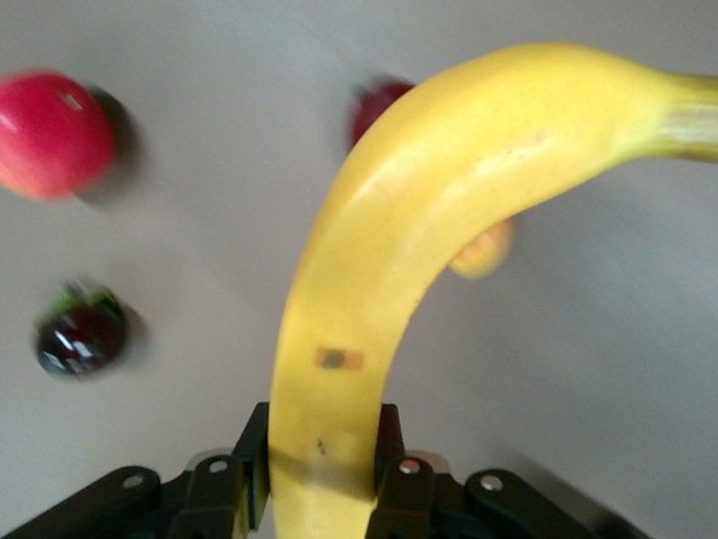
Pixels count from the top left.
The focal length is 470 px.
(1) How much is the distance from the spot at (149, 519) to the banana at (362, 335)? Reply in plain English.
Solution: The distance separating the spot at (149, 519) and the banana at (362, 335) is roughly 6.4 cm.
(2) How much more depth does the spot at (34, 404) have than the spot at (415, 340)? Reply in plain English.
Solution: Measured from the camera, the spot at (34, 404) sits behind the spot at (415, 340) by 7.1 cm.
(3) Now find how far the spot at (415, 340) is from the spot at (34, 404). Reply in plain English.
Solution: The estimated distance from the spot at (415, 340) to the spot at (34, 404) is 33.9 cm.
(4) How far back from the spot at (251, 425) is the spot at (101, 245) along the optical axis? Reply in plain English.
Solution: From the viewpoint, the spot at (101, 245) is farther than the spot at (251, 425) by approximately 20.8 cm.
